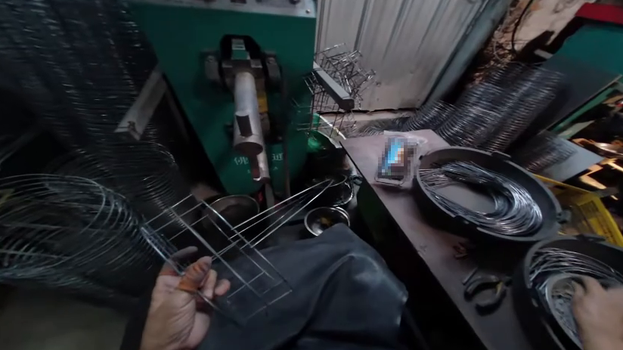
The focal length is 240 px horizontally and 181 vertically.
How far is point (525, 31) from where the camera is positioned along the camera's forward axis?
1318 mm

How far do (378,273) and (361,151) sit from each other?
49.1 cm

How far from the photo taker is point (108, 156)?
0.898m

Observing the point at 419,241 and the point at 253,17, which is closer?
the point at 253,17

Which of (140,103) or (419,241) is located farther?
(419,241)

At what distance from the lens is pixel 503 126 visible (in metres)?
1.082

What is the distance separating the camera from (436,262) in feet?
1.841

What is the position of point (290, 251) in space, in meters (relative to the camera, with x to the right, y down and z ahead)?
(-0.041, 0.222, 0.586)

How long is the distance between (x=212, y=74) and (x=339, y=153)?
627 millimetres

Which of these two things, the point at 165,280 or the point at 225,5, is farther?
the point at 225,5

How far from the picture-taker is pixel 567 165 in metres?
1.238

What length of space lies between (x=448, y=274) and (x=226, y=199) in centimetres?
91.1

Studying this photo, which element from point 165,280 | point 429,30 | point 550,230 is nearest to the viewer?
point 165,280

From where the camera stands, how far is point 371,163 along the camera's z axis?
2.564ft

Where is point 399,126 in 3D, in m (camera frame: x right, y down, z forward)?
(0.632, -0.463, 1.604)

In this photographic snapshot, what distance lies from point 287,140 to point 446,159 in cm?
54.7

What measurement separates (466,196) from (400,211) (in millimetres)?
262

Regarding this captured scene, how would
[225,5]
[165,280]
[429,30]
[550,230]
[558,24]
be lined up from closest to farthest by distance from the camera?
[165,280], [225,5], [550,230], [429,30], [558,24]

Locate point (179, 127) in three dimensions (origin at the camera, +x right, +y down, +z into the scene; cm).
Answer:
(-46.9, -23.6, 91.7)

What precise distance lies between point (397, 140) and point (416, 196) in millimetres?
231

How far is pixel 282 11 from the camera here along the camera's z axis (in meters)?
0.464

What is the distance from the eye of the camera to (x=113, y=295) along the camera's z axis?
92.3 centimetres

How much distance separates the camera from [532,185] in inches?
25.71
